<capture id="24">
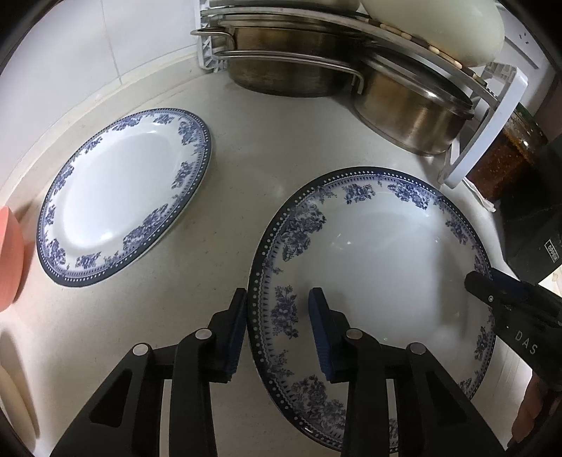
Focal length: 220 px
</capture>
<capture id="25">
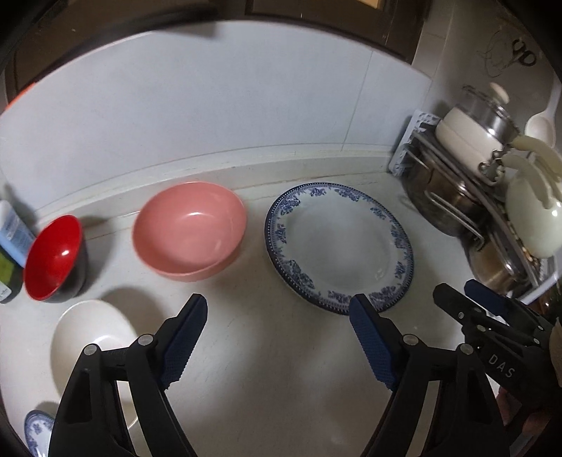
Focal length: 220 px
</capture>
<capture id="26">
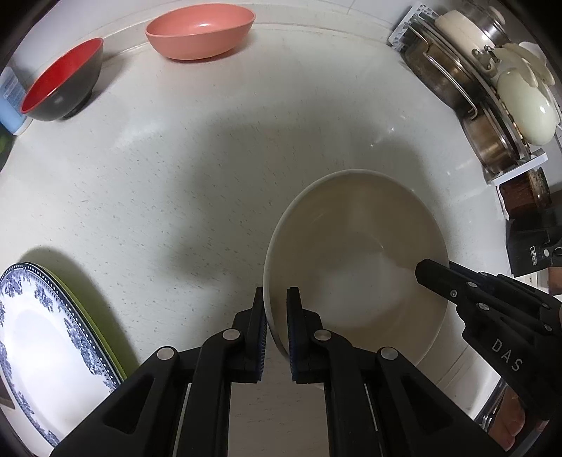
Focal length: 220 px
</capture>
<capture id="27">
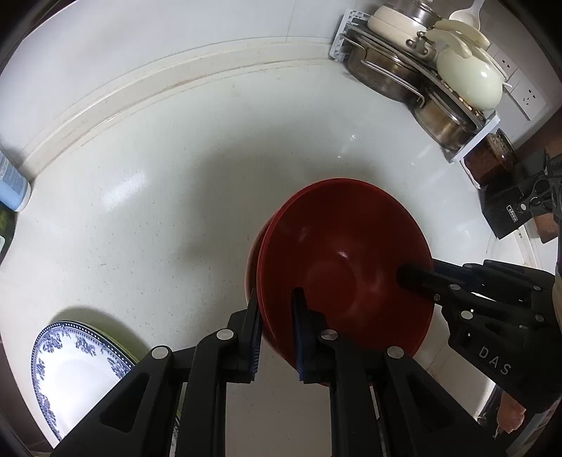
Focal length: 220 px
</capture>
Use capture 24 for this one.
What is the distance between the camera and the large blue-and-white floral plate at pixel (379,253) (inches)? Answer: 5.6 inches.
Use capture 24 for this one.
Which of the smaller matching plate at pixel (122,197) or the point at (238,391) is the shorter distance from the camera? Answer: The point at (238,391).
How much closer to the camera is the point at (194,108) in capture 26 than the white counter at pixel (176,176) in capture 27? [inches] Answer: 2.2 inches.
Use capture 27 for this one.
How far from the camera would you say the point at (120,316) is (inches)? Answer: 6.3 inches.
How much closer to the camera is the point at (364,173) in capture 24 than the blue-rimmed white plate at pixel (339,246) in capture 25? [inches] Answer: 4.9 inches.
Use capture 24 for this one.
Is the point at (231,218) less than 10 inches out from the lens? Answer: Yep.
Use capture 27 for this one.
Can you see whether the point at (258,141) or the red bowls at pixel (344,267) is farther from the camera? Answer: The point at (258,141).
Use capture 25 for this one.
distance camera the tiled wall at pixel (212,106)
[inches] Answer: 8.7 inches.
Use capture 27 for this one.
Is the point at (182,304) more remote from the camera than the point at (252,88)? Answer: Nope.
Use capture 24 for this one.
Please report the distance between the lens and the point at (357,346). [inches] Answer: 2.6 inches.
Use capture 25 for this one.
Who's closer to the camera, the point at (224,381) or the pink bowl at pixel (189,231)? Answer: The point at (224,381).
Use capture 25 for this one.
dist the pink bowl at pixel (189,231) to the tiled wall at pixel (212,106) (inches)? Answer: 6.3 inches.
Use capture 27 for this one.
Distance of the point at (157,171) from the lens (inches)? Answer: 8.6 inches.
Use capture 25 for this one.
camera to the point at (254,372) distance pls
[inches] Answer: 7.1 inches.
